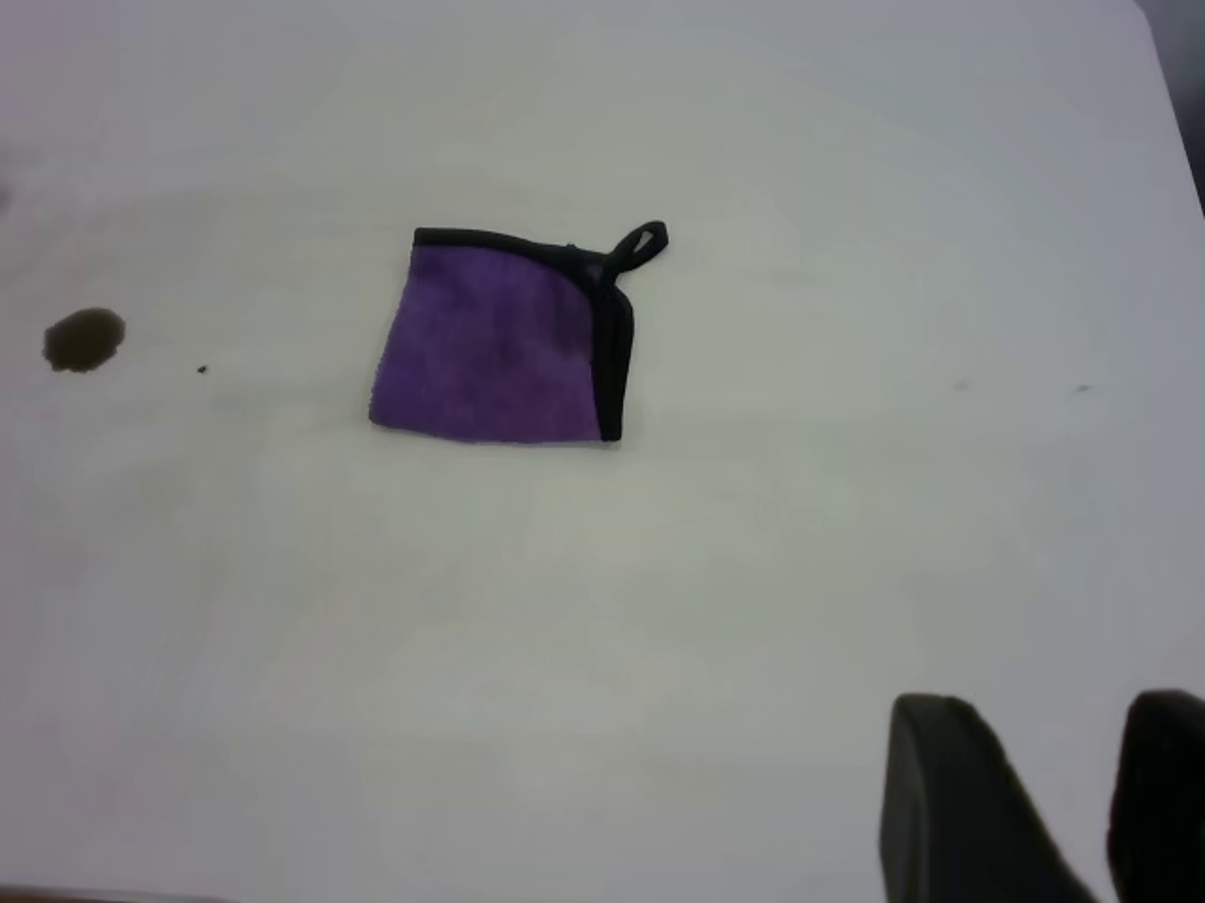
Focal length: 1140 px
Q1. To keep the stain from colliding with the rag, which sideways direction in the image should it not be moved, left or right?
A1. right

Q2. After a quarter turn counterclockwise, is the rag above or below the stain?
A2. above

